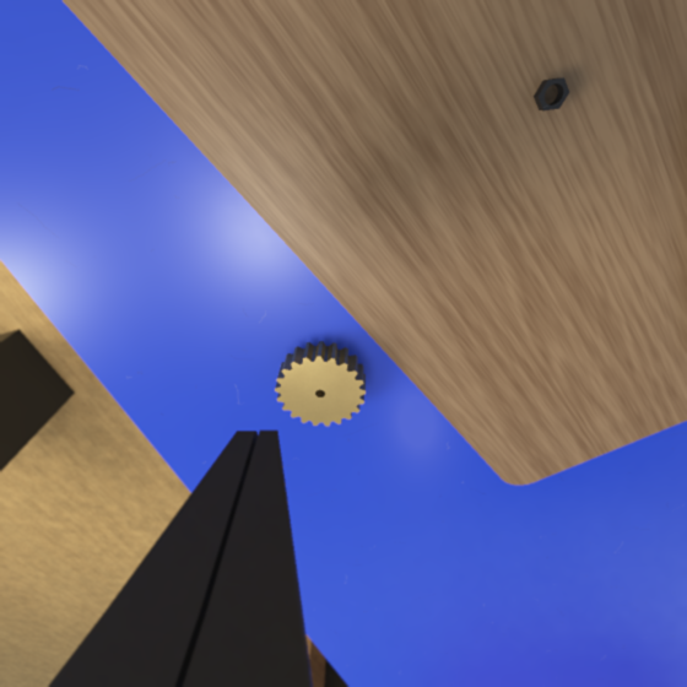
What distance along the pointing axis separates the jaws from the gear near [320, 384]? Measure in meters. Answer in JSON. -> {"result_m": 0.092}
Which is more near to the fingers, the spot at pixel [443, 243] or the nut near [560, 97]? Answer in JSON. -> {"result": "spot at pixel [443, 243]"}
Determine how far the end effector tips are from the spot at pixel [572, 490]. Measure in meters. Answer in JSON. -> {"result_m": 0.259}
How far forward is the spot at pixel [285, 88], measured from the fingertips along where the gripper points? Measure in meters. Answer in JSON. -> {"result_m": 0.106}
